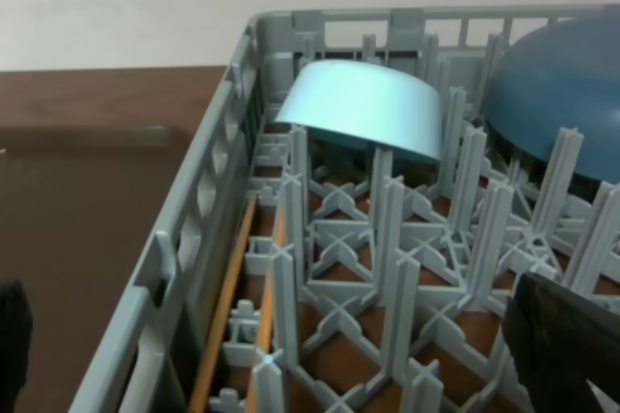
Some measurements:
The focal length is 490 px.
How distant is the bowl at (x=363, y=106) from the gripper fingertips?
(A) 14.8 centimeters
(B) 21.4 centimeters
B

